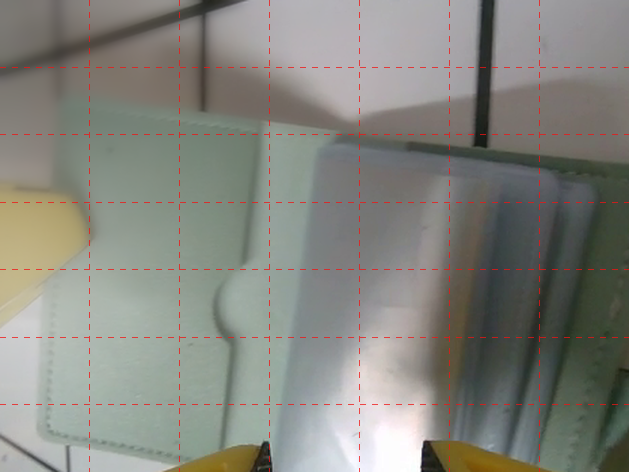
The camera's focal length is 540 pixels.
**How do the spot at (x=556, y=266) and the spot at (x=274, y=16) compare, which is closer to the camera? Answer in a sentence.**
Between the spot at (x=556, y=266) and the spot at (x=274, y=16), the one more in the foreground is the spot at (x=556, y=266).

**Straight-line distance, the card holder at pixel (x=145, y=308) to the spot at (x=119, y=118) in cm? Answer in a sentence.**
Going straight from the card holder at pixel (x=145, y=308) to the spot at (x=119, y=118) covers 5.6 cm.

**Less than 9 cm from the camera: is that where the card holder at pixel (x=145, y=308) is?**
no

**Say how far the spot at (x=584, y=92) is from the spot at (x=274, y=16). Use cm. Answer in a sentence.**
The spot at (x=584, y=92) and the spot at (x=274, y=16) are 9.5 cm apart.

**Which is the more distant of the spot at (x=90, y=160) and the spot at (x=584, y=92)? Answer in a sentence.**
Of the pair the spot at (x=90, y=160) and the spot at (x=584, y=92), the one farther out is the spot at (x=90, y=160).

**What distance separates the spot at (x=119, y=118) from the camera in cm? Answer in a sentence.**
From the viewpoint of this photo, the spot at (x=119, y=118) is 15.8 cm away.

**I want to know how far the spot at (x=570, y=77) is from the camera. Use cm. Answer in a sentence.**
The spot at (x=570, y=77) appears at a camera distance of 11.4 cm.

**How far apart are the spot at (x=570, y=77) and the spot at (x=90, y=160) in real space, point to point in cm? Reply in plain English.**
Straight-line distance, the spot at (x=570, y=77) to the spot at (x=90, y=160): 13.0 cm.

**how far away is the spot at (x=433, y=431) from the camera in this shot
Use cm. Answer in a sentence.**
The range from the camera to the spot at (x=433, y=431) is 11.0 cm.

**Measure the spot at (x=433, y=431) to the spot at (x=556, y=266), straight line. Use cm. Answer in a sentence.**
From the spot at (x=433, y=431) to the spot at (x=556, y=266) it is 4.3 cm.

